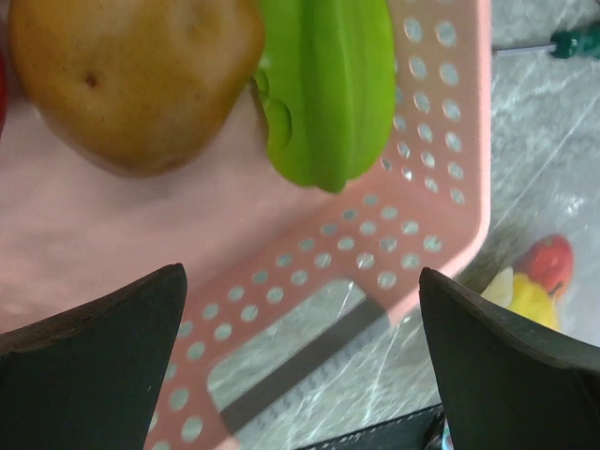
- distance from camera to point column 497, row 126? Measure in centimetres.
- 29.0 centimetres
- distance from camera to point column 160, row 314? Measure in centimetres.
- 12.7 centimetres
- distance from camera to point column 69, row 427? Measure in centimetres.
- 8.2 centimetres
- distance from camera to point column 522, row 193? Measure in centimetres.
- 35.4 centimetres
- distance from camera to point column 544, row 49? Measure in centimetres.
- 27.1 centimetres
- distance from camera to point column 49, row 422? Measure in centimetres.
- 7.6 centimetres
